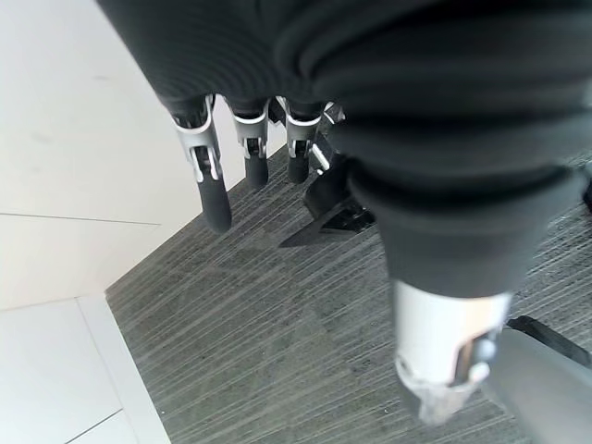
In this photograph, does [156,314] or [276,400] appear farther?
[156,314]

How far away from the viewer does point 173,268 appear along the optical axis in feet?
2.830

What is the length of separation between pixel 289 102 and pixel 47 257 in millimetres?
753

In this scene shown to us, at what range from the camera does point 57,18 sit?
276mm

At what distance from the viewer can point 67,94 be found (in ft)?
1.144

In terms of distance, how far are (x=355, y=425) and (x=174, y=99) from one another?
2.684 feet

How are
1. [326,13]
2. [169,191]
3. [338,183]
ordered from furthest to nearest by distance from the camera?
[169,191] > [338,183] > [326,13]

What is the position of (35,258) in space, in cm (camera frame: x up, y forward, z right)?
(-4.4, 60.4, -56.5)

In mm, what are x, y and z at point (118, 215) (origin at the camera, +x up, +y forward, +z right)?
(50, 629, -402)

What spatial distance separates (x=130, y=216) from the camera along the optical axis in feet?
2.169

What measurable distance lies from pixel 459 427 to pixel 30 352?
105.9 cm

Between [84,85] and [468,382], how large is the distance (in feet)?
1.552

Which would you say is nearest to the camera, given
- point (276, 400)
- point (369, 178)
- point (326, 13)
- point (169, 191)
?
point (326, 13)

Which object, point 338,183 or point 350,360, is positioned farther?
point 350,360

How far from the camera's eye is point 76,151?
0.428 meters

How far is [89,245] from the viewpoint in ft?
2.212

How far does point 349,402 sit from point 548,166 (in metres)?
0.788

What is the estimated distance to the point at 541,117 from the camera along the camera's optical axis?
4.7 centimetres

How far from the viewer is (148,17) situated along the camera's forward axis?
5.4cm

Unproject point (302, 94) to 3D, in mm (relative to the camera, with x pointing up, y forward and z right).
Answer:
(36, 73, 0)

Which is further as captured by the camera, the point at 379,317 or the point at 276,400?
the point at 276,400

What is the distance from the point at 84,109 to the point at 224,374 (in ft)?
2.345

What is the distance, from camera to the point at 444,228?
0.061m
